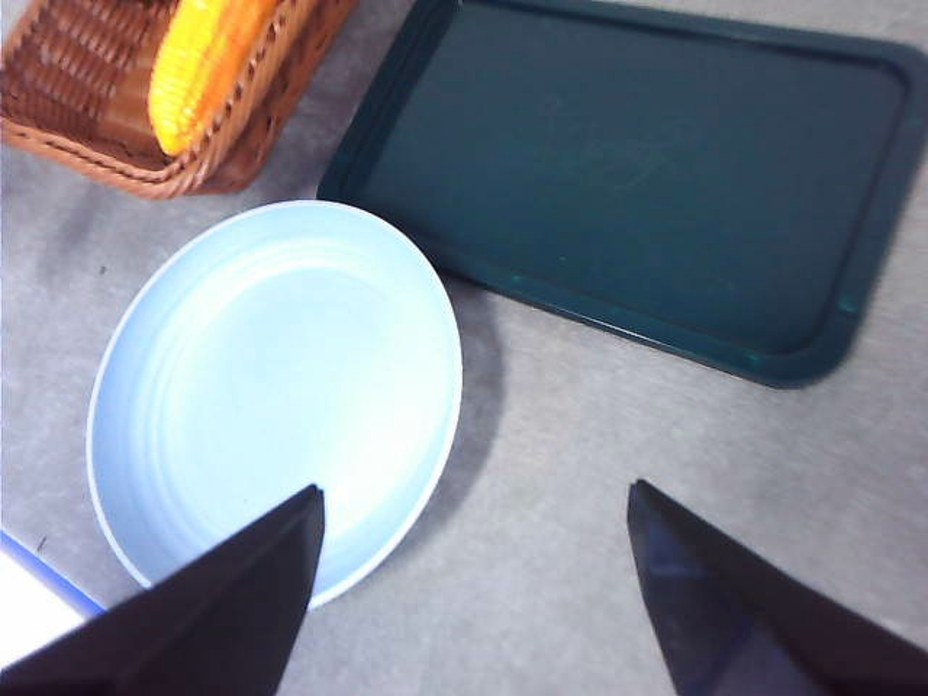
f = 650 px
To find the flat black tray at pixel (x=638, y=174) in a copy of this photo rotated 180 degrees, should you look on the left or right?
Options: right | left
left
Suppose a robot drags the flat black tray at pixel (x=638, y=174) a little to the right. Relative to the image, is that toward the centre or away from the centre?
Options: toward the centre | away from the centre
away from the centre
